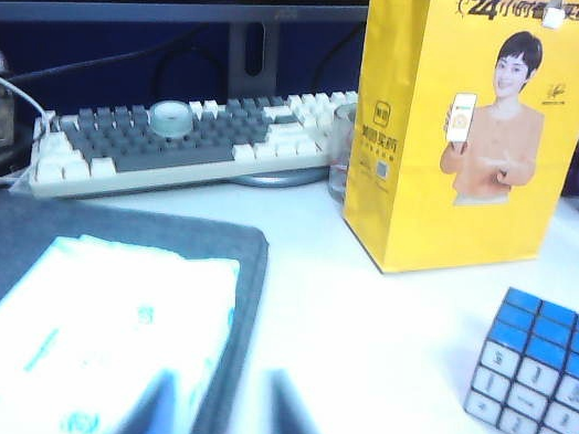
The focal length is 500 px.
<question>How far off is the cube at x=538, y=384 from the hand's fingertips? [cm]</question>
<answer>23.6 centimetres</answer>
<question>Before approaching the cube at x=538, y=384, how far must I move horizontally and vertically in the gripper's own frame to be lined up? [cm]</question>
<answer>right by 14.8 centimetres, then down by 14.4 centimetres</answer>
